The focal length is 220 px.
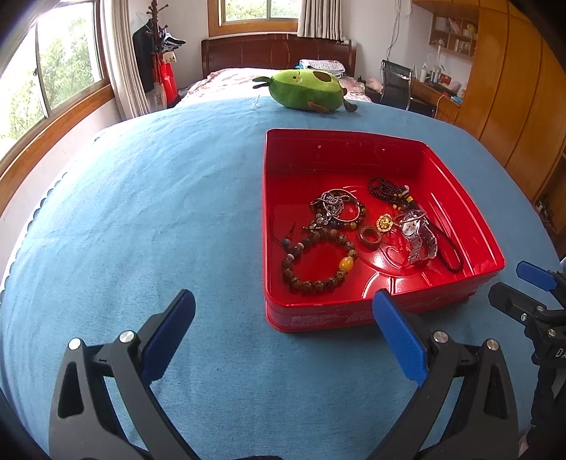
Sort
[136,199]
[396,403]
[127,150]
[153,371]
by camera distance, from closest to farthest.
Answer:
[153,371]
[396,403]
[136,199]
[127,150]

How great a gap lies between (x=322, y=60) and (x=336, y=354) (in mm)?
2760

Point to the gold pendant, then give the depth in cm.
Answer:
[385, 223], 24.8 cm

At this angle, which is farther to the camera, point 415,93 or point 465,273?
point 415,93

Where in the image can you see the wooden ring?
[369, 236]

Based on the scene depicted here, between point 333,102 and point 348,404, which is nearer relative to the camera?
point 348,404

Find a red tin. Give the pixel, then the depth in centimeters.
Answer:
(353, 148), 28.8 centimeters

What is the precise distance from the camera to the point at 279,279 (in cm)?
20.6

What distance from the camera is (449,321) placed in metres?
0.17

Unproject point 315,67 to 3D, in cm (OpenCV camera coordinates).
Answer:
(31.2, -166.4, 171.3)

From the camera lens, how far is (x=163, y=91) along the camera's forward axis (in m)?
1.54

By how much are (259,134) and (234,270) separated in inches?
11.07

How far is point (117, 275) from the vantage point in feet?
0.65

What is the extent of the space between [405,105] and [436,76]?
1.17 metres

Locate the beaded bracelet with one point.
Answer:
(318, 262)

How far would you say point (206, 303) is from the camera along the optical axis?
0.19 m

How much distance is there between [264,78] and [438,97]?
225.5 centimetres

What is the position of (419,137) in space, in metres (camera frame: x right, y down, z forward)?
(0.338, -0.239, 0.431)

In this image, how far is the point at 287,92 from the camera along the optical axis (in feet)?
1.41

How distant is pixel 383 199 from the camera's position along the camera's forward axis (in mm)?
282

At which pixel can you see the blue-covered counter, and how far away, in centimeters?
[141, 212], 25.8 centimeters

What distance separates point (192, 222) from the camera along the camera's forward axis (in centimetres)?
24.7
